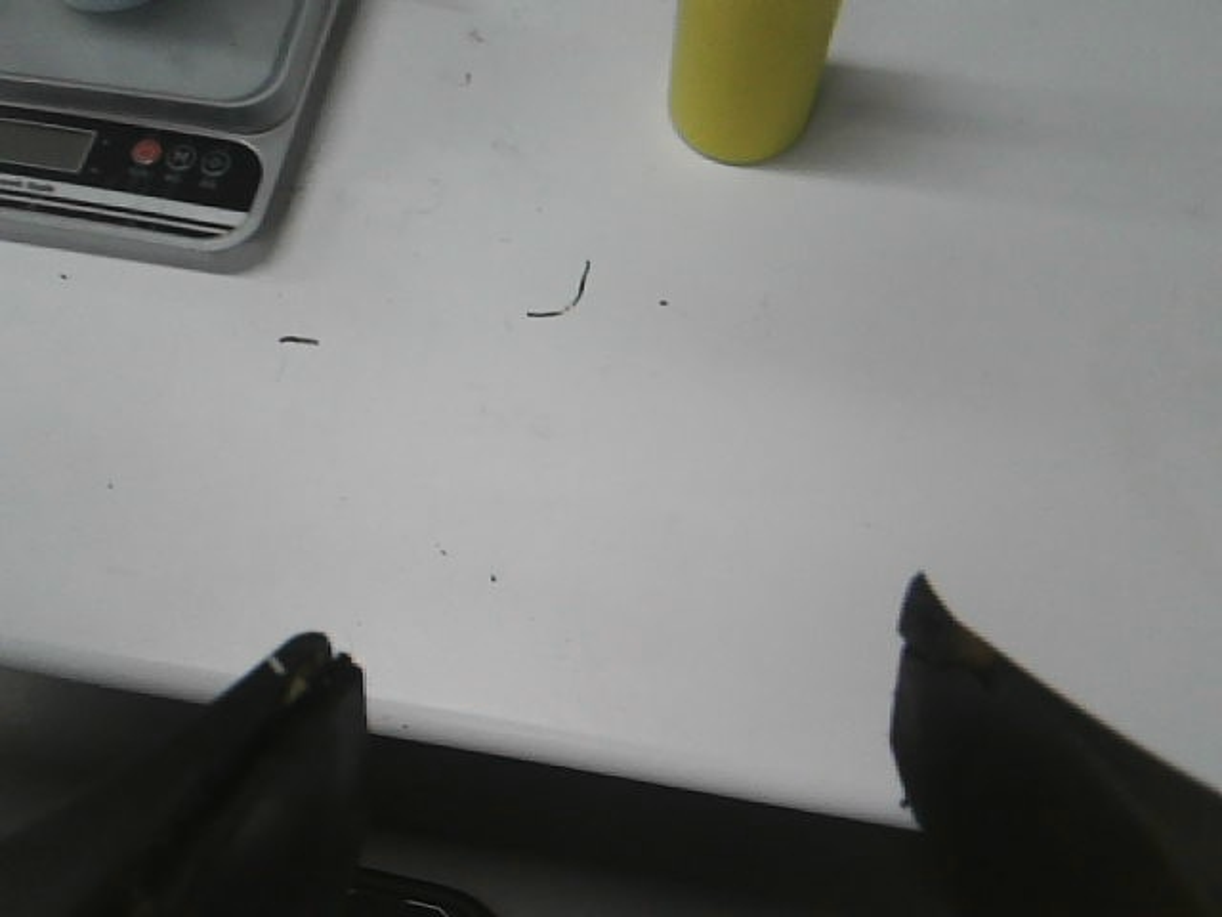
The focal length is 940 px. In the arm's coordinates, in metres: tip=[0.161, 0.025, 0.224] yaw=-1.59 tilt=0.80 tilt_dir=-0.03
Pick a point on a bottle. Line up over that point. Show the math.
Bottle: at (749, 58)
Where the gripper would land: (621, 810)
Error right in the image ≈ 0.052 m
Error up in the image ≈ 0.256 m
Image right, in the arm's axes = (cos(yaw), sin(yaw)) = (cos(-1.59), sin(-1.59)) = (-0.019, -1.000)
Image up, in the arm's axes = (-sin(yaw), cos(yaw)) = (1.000, -0.019)
Move = error right × image right + error up × image up = 0.052 × (-0.019, -1.000) + 0.256 × (1.000, -0.019) = (0.255, -0.057) m
Goal = tip + move = (0.161, 0.025) + (0.255, -0.057) = (0.416, -0.032) m
Distance to move = √(0.255² + (-0.057)²) = 0.261 m
Lined up to begin with (within 0.02 m)? 0.261 ≥ 0.02, so no
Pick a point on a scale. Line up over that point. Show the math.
Scale: at (155, 123)
Where the gripper would land: (621, 810)
Error right in the image ≈ -0.189 m
Error up in the image ≈ 0.265 m
Image right, in the arm's axes = (cos(yaw), sin(yaw)) = (cos(-1.59), sin(-1.59)) = (-0.019, -1.000)
Image up, in the arm's axes = (-sin(yaw), cos(yaw)) = (1.000, -0.019)
Move = error right × image right + error up × image up = -0.189 × (-0.019, -1.000) + 0.265 × (1.000, -0.019) = (0.269, 0.184) m
Goal = tip + move = (0.161, 0.025) + (0.269, 0.184) = (0.430, 0.209) m
Distance to move = √(0.269² + 0.184²) = 0.326 m
Lined up to begin with (within 0.02 m)? 0.326 ≥ 0.02, so no
